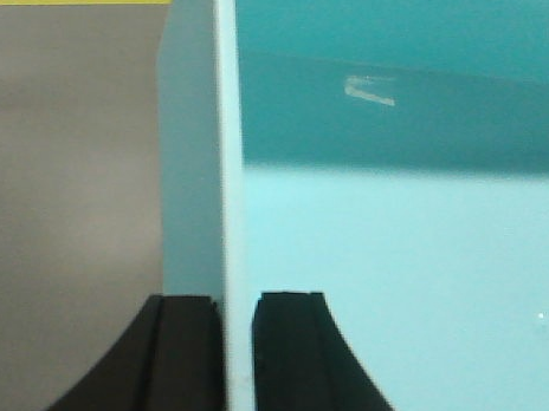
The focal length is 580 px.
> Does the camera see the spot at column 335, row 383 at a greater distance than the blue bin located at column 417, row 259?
nope
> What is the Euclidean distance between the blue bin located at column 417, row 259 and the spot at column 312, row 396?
roughly 18.6 centimetres
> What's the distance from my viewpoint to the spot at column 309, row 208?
Approximately 25.7 centimetres.
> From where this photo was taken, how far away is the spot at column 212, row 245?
It's about 12.7 centimetres away.
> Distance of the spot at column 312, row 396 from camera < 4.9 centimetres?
nope
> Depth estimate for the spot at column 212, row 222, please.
12.7 centimetres or so.
